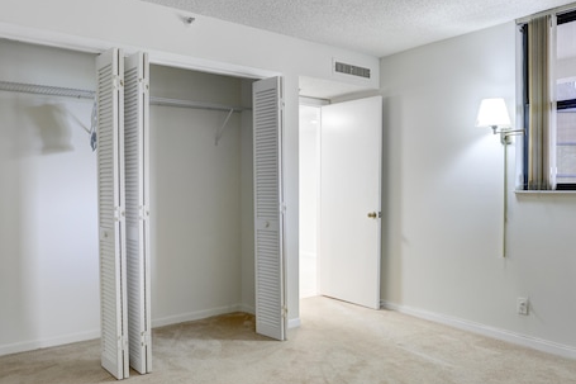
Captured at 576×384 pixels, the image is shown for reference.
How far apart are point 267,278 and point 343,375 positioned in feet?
3.76

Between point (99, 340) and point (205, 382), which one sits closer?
point (205, 382)

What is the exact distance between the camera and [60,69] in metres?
3.93

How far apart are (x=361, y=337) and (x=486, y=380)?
44.5 inches

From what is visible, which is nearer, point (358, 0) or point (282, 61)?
point (358, 0)

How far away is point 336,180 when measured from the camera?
17.4 ft

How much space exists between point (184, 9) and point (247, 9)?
0.48m

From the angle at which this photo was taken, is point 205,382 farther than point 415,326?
No

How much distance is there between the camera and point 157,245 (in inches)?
176

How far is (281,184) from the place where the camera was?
3955 millimetres

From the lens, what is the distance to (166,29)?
364 cm

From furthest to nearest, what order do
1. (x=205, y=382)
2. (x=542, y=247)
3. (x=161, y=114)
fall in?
(x=161, y=114), (x=542, y=247), (x=205, y=382)

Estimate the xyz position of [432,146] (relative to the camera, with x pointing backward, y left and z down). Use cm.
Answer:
(-449, -135, -42)

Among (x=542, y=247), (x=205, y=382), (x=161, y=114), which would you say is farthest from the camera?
(x=161, y=114)

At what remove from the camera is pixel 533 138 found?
3670 millimetres

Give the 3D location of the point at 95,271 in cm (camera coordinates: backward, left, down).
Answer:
(-409, 161, 67)

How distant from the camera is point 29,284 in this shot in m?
3.79

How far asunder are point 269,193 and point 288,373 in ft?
4.77

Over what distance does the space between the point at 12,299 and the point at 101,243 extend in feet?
3.28

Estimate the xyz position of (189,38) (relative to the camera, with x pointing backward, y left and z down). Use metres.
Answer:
(-3.75, 0.75, -1.17)

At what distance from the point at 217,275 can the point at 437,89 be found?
2765mm

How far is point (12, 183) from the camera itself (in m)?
3.71

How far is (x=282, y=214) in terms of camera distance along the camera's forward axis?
3.98 metres
